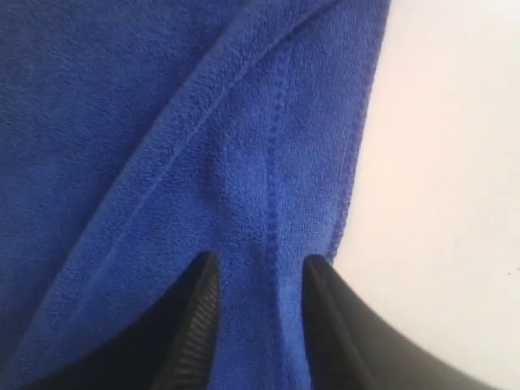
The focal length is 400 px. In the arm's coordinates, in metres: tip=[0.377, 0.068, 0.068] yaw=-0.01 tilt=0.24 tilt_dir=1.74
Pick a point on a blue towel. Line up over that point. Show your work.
Blue towel: pixel (172, 130)
Where the gripper would land: (261, 239)
Offset right in the image ~ -0.033 m
Offset up in the image ~ 0.046 m
Image right, in the arm's axes = (cos(yaw), sin(yaw)) = (cos(-0.01), sin(-0.01)) = (1.000, -0.010)
Image up, in the arm's axes = (-sin(yaw), cos(yaw)) = (0.010, 1.000)
Move = offset right * image right + offset up * image up = -0.033 * (1.000, -0.010) + 0.046 * (0.010, 1.000) = (-0.033, 0.046) m
New position = tip + move = (0.377, 0.068) + (-0.033, 0.046) = (0.344, 0.114) m
Distance to move = sqrt((-0.033)**2 + 0.046**2) = 0.057 m
Lined up already (within 0.02 m)? 0.057 >= 0.02, so no
